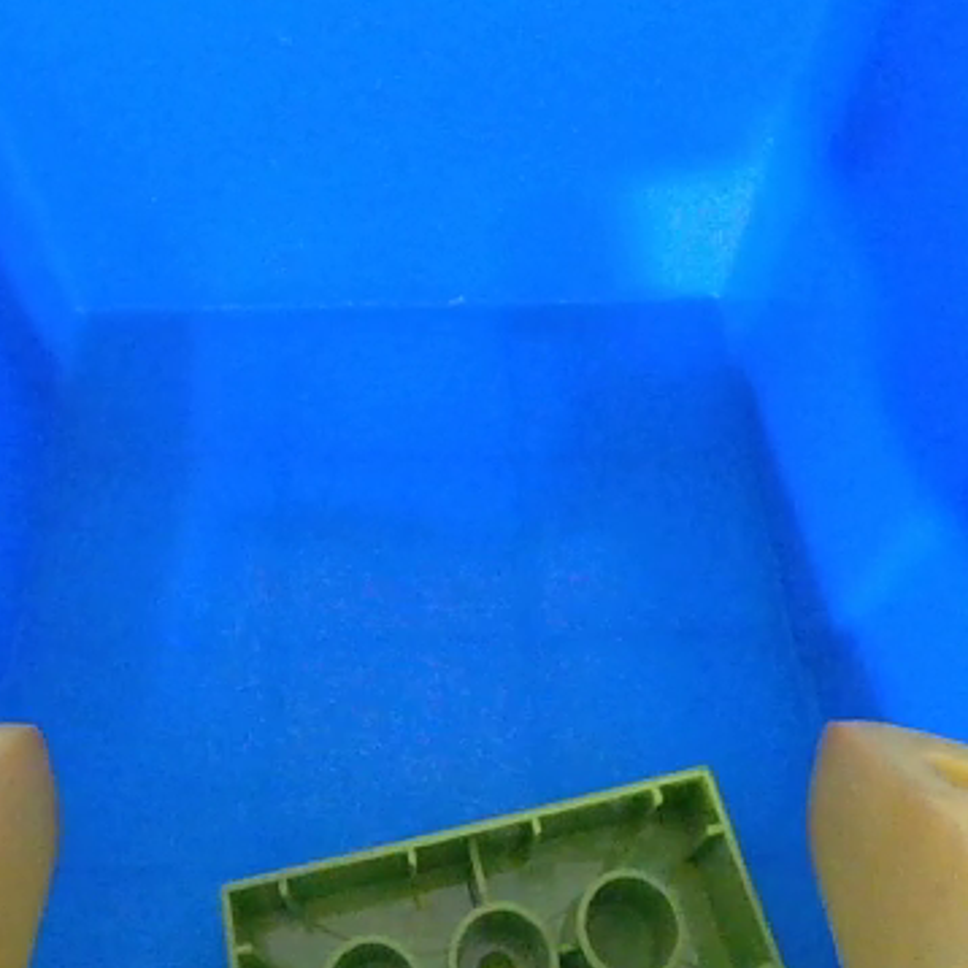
### need the TCP aimed at the lime green lego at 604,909, camera frame up or down?
Needs to go down.

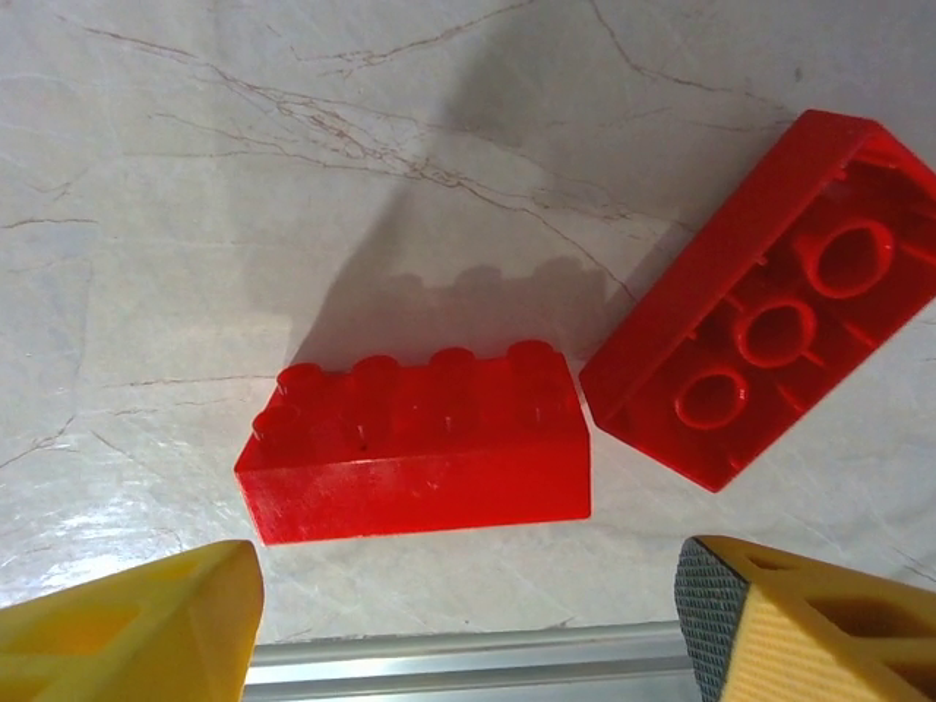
### need the TCP aimed at the red lego at 810,266, camera frame up or down?
Needs to go up.

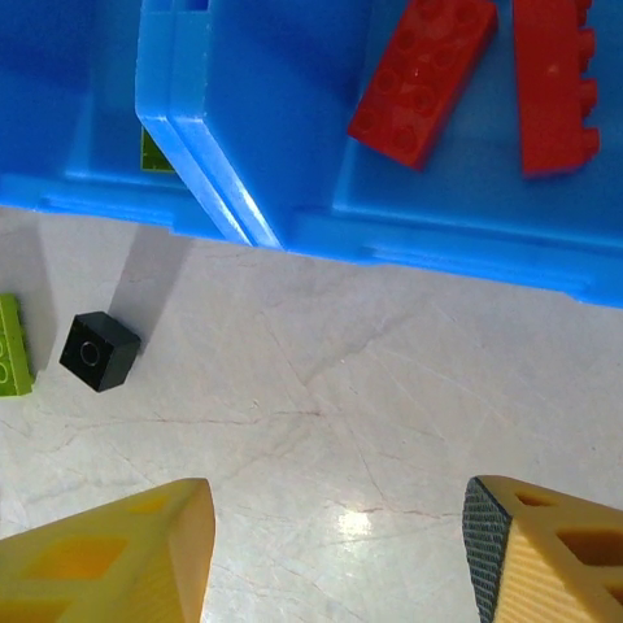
### need the TCP aimed at the red hollow-bottomed plastic brick at 439,42, camera frame up or down?
Needs to go up.

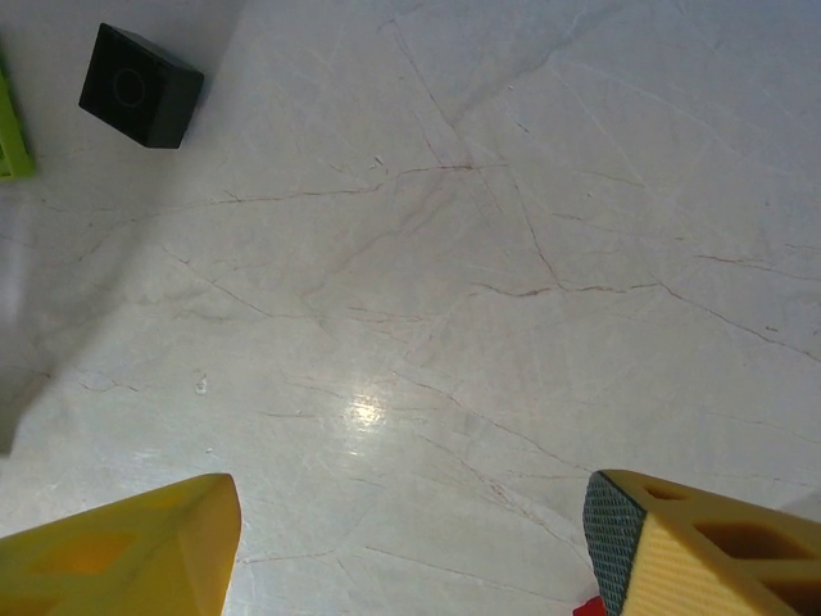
### need the TCP aimed at the black cube, camera frame up or down?
Needs to go up.

